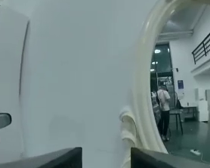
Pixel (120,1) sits 43.5 centimeters from the camera.
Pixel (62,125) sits 49.3 centimeters from the camera.
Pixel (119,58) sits 40.8 centimeters from the camera.
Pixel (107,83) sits 42.0 centimeters from the camera.
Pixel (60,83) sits 52.3 centimeters from the camera.
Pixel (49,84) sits 56.2 centimeters from the camera.
